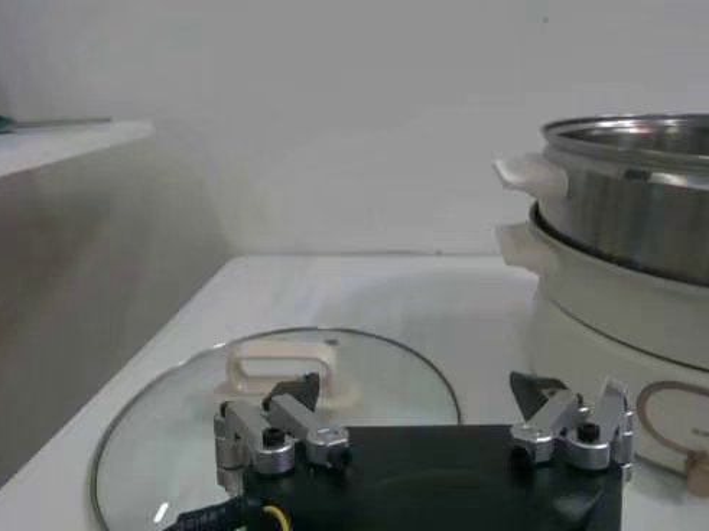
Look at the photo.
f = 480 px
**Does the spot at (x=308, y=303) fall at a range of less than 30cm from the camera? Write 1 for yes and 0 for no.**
0

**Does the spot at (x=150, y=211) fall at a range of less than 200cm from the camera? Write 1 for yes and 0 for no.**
1

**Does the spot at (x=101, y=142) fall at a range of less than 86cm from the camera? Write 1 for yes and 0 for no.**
1

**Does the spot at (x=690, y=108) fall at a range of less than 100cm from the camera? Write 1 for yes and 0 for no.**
1

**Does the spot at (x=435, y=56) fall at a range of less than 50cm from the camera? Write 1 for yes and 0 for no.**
0

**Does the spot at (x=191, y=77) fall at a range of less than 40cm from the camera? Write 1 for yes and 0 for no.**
0

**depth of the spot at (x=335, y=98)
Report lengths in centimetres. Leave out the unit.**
66.4

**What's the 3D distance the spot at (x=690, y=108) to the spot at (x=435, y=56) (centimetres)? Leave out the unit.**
35.1

